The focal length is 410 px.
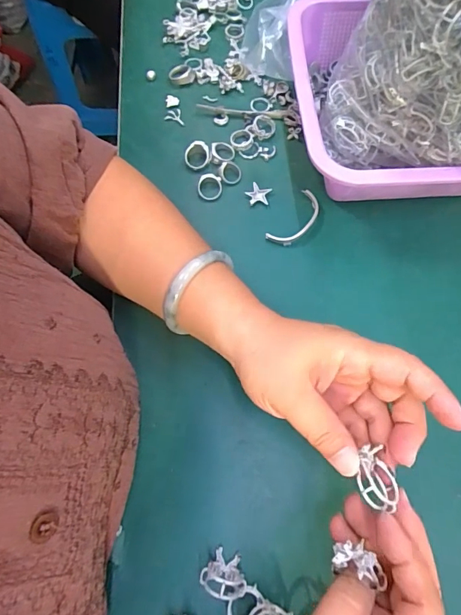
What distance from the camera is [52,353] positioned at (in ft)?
0.745

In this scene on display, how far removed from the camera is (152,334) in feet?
1.143

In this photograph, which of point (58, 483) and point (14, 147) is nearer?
point (58, 483)

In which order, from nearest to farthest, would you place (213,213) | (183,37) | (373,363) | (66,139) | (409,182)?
(373,363)
(66,139)
(409,182)
(213,213)
(183,37)

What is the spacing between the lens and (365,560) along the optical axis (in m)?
0.226

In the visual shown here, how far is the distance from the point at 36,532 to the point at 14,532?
10 mm

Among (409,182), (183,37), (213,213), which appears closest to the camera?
(409,182)

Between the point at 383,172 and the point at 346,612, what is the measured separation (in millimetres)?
266

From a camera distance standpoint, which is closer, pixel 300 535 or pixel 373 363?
pixel 373 363

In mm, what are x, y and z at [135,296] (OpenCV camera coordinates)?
(-74, -11, 325)

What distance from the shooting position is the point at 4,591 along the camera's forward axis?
0.202m

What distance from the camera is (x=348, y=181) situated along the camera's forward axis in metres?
0.301

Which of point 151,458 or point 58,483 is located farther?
point 151,458

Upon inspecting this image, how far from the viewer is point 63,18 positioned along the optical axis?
2.705 ft

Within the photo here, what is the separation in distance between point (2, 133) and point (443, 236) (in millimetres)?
363

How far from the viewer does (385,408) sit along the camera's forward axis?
26.1 centimetres

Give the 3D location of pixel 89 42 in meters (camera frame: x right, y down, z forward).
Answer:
(-0.318, -0.598, 0.866)

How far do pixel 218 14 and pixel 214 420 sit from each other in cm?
45.0

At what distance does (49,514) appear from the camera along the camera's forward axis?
21.5 centimetres

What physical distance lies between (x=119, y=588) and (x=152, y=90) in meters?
0.434

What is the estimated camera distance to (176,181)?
1.263 feet

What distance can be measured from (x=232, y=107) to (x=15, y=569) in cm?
39.9

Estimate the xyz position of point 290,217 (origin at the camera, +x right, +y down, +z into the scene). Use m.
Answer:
(0.056, -0.087, 0.376)
